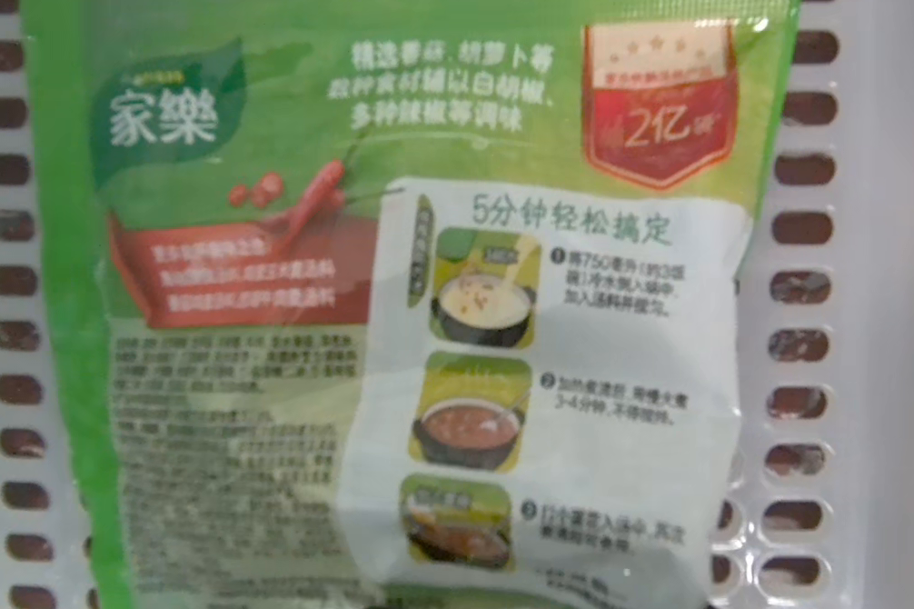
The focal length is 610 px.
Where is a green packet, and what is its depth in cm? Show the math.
Pixel: (405, 124)
Endpoints: (53, 345), (734, 345)
Size in the image = 734 - 53 = 681 px
Real size: about 11.3 cm
Distance = focal length * real size / size in the image = 610 * 11.3 / 681 = 10.1 cm
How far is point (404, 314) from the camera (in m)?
0.094
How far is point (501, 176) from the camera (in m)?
0.093
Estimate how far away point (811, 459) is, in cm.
11.0
